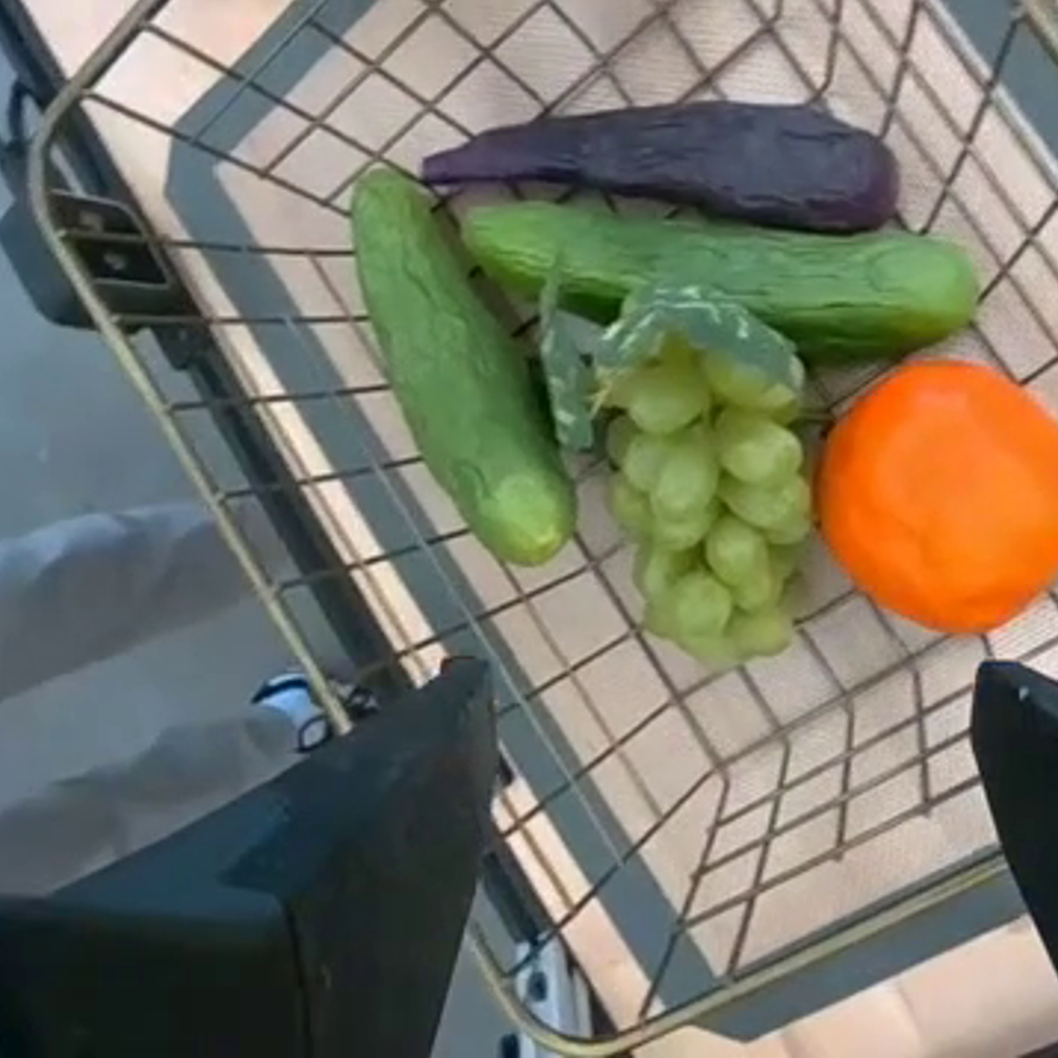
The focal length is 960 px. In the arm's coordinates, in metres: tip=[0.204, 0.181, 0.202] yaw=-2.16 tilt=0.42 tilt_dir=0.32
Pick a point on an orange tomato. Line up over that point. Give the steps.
Orange tomato: pixel (953, 500)
Spot straight below the gripper: (895, 549)
Gap right in the picture ≈ 0.014 m
Gap up in the picture ≈ 0.013 m
Picture right, in the arm's axes = (cos(yaw), sin(yaw)) = (cos(-2.16), sin(-2.16)) = (-0.556, -0.831)
Picture up, in the arm's axes = (-sin(yaw), cos(yaw)) = (0.831, -0.556)
Move = gap right × picture right + gap up × picture up = 0.014 × (-0.556, -0.831) + 0.013 × (0.831, -0.556) = (0.003, -0.019) m
New position = tip + move = (0.204, 0.181) + (0.003, -0.019) = (0.207, 0.162) m
Distance to move = √(0.003² + (-0.019)²) = 0.019 m
Lined up before moving (within 0.02 m)? 0.019 < 0.02, so yes
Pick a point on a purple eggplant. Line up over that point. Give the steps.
Purple eggplant: pixel (666, 164)
Spot straight below the gripper: (895, 549)
Gap right in the picture ≈ -0.075 m
Gap up in the picture ≈ 0.112 m
Picture right, in the arm's axes = (cos(yaw), sin(yaw)) = (cos(-2.16), sin(-2.16)) = (-0.556, -0.831)
Picture up, in the arm's axes = (-sin(yaw), cos(yaw)) = (0.831, -0.556)
Move = gap right × picture right + gap up × picture up = -0.075 × (-0.556, -0.831) + 0.112 × (0.831, -0.556) = (0.135, 0.000) m
New position = tip + move = (0.204, 0.181) + (0.135, 0.000) = (0.339, 0.181) m
Distance to move = √(0.135² + 0.000²) = 0.135 m
Lined up before moving (within 0.02 m)? 0.135 ≥ 0.02, so no
